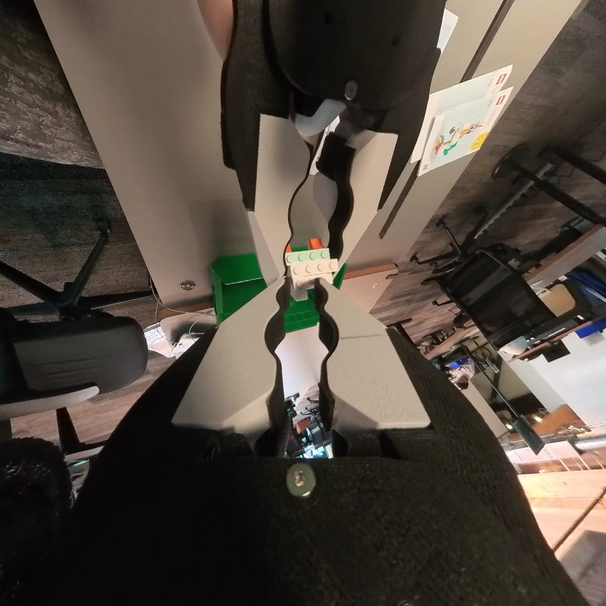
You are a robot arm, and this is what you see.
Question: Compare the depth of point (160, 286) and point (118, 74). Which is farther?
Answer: Point (160, 286)

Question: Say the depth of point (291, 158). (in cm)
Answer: 11.7 centimetres

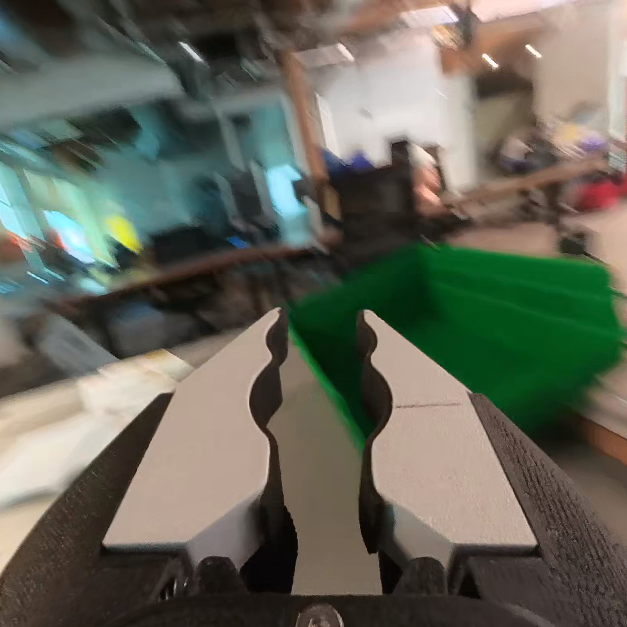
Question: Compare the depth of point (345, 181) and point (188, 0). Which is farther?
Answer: Point (188, 0)

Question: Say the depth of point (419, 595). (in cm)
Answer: 5.2 centimetres

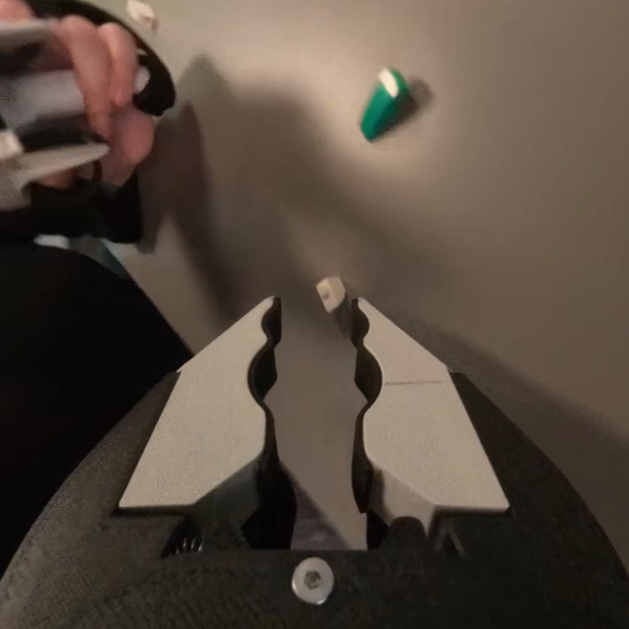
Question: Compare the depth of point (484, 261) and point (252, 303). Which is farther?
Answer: Point (252, 303)

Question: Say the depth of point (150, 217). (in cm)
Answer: 31.4 centimetres

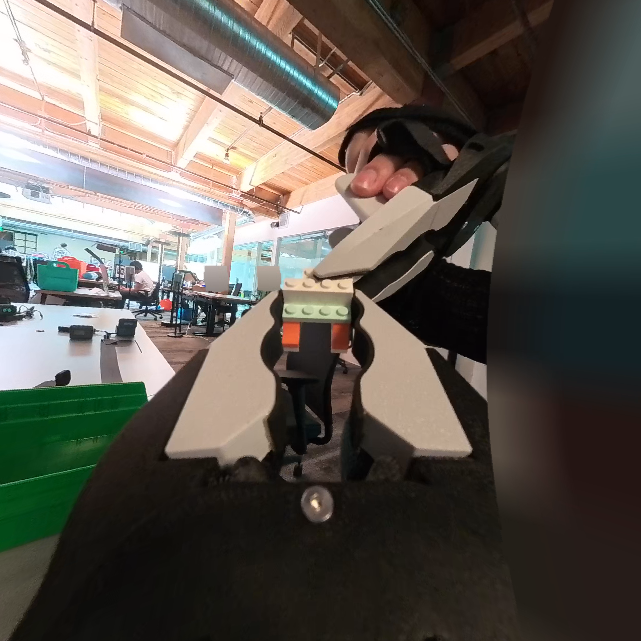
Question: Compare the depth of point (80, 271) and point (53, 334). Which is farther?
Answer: Point (80, 271)

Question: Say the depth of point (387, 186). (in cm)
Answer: 14.0 centimetres

